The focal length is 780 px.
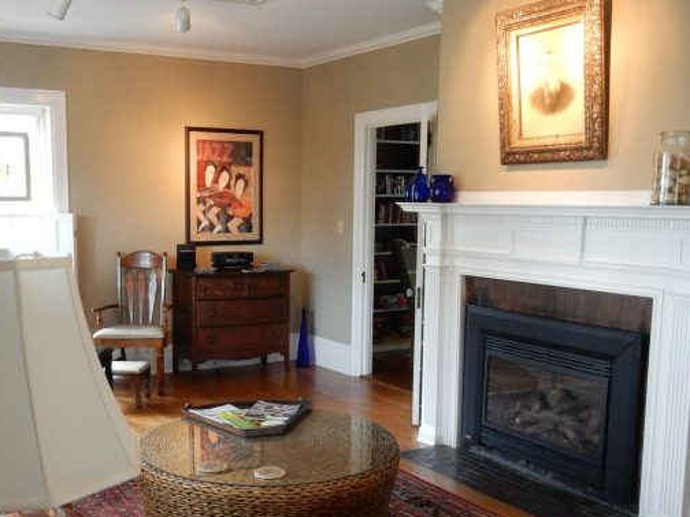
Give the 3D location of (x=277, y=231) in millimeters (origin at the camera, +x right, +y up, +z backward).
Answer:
(-591, 228, -6733)

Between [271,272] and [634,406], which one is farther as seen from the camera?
[271,272]

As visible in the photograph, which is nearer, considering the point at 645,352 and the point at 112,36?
the point at 645,352

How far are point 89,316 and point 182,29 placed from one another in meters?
2.52

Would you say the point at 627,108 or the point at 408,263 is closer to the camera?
the point at 627,108

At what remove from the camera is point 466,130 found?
4.38 metres

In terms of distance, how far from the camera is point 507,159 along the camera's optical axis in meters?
4.10

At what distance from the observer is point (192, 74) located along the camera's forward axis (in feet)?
20.5

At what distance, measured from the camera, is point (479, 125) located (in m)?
4.29

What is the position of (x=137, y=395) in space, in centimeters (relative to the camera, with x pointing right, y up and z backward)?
(-141, -94, -516)

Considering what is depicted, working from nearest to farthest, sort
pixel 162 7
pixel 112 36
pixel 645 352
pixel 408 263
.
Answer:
1. pixel 645 352
2. pixel 162 7
3. pixel 112 36
4. pixel 408 263

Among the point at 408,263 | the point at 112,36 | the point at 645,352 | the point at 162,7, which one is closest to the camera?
the point at 645,352

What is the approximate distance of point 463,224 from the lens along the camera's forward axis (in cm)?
431

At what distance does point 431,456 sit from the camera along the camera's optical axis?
4272 mm

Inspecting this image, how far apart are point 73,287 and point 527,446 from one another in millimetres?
3379

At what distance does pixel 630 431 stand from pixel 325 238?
3484 mm

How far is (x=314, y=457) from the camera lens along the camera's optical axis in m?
2.90

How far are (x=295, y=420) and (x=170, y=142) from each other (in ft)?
11.5

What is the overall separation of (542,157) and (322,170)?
2.90m

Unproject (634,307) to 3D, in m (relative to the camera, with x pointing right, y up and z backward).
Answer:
(1.28, -0.22, -3.54)

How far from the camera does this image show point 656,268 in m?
3.36

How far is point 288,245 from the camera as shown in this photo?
679 cm

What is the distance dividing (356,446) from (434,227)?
1.74 m
